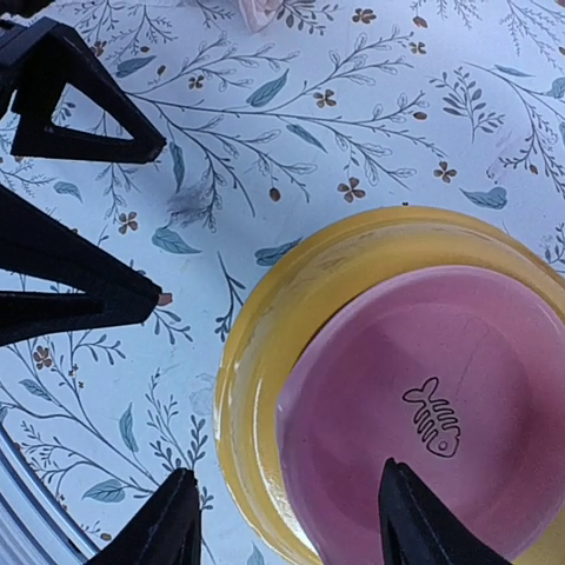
Could you estimate how far the pink bowl located at (449, 371) is from the fingertips of the gripper, in millimetres?
=> The pink bowl located at (449, 371) lies roughly 101 mm from the fingertips.
